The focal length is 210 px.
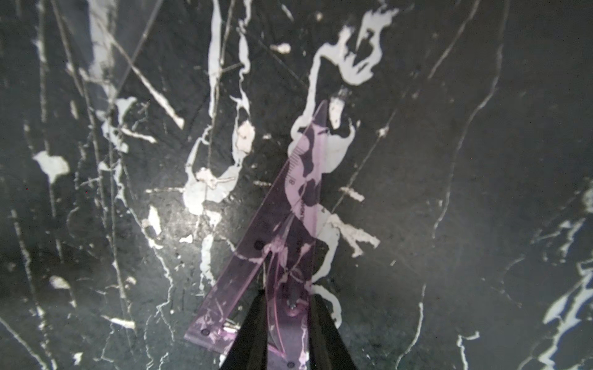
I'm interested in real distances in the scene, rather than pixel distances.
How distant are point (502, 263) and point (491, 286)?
0.01 meters

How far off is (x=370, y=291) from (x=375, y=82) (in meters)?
0.08

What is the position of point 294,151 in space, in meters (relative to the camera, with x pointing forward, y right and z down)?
(0.077, 0.002, -0.013)

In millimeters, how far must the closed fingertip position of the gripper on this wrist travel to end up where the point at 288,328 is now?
14

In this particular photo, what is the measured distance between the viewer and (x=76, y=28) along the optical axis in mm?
65

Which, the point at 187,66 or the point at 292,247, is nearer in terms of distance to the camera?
the point at 187,66

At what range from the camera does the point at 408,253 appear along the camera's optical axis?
0.09 metres

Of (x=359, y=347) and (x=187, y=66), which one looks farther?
(x=359, y=347)

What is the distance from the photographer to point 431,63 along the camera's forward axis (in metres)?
0.07

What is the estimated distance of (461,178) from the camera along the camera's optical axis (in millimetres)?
82

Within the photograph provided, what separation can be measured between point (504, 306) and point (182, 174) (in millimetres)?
159

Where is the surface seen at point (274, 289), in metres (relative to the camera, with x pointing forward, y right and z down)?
(0.094, -0.006, 0.043)

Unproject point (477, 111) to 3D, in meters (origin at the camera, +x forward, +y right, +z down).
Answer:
(0.075, 0.069, -0.026)

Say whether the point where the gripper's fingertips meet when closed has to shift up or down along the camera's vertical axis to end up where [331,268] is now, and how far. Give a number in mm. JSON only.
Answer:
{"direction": "up", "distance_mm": 17}

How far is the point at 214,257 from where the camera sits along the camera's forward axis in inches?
3.51

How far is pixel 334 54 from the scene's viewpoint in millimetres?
68

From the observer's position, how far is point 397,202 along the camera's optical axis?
84 millimetres

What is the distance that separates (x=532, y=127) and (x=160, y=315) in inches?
6.73

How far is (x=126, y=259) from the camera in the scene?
0.291ft

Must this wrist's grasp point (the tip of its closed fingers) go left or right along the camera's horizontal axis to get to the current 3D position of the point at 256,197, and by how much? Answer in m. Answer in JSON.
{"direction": "left", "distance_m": 0.017}

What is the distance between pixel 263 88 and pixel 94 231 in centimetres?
8.7

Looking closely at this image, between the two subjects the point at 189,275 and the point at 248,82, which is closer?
the point at 248,82

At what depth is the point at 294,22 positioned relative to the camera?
0.215 ft

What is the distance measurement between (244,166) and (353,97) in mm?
45

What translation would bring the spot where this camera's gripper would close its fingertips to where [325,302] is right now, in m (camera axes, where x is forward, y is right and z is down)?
(0.003, 0.012, -0.001)
